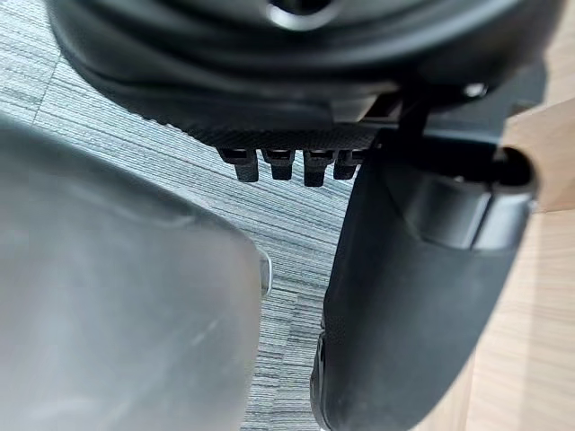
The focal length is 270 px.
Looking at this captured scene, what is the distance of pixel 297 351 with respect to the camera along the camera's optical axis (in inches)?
21.74

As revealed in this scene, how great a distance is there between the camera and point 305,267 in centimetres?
57.1

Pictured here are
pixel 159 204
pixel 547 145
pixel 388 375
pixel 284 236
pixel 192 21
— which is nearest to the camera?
pixel 192 21

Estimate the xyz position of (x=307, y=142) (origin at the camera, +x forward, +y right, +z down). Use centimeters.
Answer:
(7.4, 0.2, -2.4)

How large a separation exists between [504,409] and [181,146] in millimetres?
814

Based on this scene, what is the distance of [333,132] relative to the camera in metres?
0.066

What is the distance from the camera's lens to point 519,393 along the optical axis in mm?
530

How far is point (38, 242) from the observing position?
0.061 meters

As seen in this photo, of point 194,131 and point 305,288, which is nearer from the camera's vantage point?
point 194,131

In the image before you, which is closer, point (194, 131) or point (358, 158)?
point (194, 131)

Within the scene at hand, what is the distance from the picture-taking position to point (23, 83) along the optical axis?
0.387 metres

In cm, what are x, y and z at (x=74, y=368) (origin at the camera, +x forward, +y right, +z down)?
(6.3, -5.3, 3.3)

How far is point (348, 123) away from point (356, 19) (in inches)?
0.88

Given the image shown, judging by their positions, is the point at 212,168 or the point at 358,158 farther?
the point at 212,168

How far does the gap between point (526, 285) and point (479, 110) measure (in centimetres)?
71.1

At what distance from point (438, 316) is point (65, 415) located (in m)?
0.086

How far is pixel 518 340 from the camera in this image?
0.559m

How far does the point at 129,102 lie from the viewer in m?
0.054

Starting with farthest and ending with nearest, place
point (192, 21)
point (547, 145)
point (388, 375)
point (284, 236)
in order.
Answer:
point (284, 236), point (547, 145), point (388, 375), point (192, 21)

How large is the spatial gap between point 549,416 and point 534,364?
0.089 meters

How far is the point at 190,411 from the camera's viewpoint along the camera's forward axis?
0.083 meters

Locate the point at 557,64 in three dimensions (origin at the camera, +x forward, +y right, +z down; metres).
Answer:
(0.288, 0.281, -0.179)

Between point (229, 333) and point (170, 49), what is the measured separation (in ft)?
0.294
